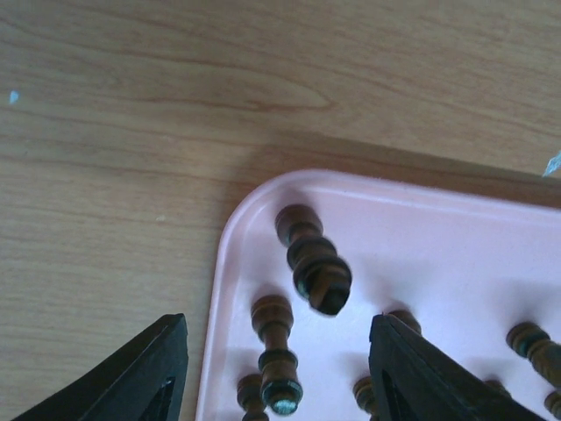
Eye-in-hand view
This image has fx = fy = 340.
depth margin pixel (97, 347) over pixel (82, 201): 2.1cm
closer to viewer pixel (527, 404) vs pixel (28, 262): Pixel (28, 262)
